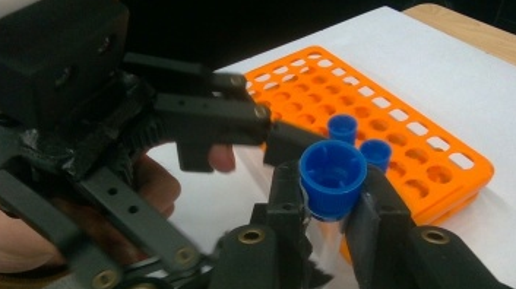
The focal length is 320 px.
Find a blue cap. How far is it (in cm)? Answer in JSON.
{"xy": [342, 123], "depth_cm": 17.5}
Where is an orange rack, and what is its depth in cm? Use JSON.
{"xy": [310, 86], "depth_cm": 31.9}
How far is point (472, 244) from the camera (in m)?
0.240
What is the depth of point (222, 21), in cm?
92.4
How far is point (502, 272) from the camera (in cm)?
22.5
